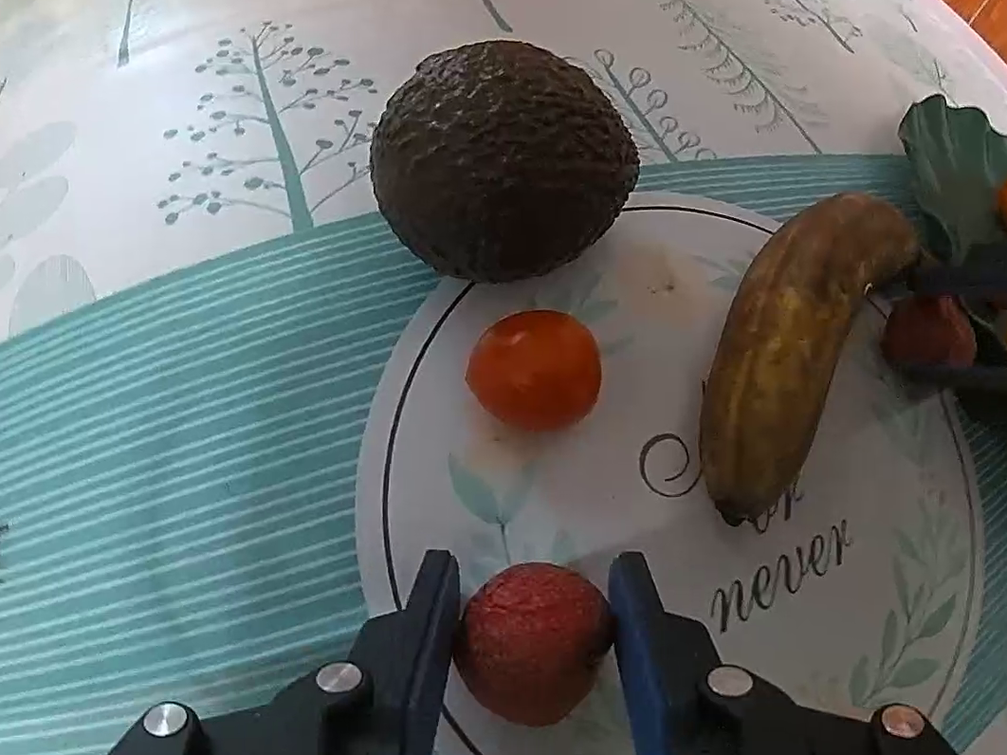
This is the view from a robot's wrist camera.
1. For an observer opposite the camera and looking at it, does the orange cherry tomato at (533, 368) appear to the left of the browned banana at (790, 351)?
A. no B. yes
A
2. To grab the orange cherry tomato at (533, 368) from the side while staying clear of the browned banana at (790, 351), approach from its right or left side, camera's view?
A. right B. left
B
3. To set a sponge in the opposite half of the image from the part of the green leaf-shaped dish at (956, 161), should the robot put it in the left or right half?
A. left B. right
A
